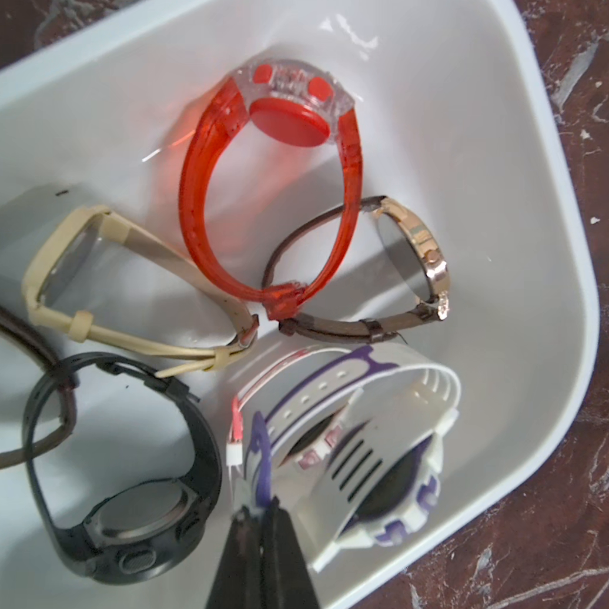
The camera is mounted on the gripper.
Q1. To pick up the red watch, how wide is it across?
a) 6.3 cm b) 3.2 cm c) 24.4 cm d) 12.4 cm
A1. a) 6.3 cm

